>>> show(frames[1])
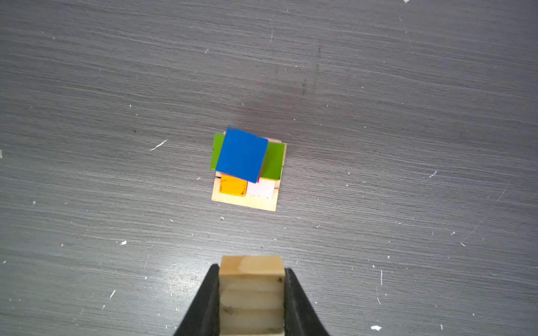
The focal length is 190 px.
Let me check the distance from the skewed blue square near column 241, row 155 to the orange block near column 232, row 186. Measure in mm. roughly 79 millimeters
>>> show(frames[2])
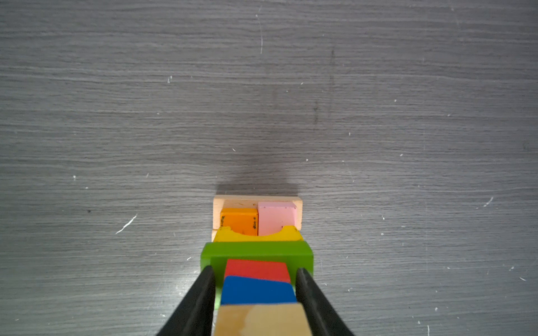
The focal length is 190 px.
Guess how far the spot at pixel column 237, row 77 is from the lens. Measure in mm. Its depth is about 161 millimeters.
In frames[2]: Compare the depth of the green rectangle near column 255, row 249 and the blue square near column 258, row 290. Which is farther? Farther: the green rectangle
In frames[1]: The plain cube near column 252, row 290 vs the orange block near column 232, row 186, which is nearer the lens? The plain cube.
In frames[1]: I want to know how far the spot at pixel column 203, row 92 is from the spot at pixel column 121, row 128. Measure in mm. Straight line: 106 millimeters.
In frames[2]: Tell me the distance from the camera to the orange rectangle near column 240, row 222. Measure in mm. It's 142 millimeters away.
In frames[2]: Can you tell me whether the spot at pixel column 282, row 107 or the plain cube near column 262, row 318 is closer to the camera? Should be the plain cube near column 262, row 318.
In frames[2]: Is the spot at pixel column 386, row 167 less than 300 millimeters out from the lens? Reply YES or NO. YES
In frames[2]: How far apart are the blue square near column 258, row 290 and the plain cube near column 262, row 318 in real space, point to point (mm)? Around 13 millimeters, point to point.
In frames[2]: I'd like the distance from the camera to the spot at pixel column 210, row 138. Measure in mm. It's 164 millimeters away.
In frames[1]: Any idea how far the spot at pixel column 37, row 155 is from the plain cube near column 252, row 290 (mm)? Best guess: 306 millimeters.
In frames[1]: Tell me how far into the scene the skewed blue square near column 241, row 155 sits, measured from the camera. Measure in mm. 129 millimeters, roughly.
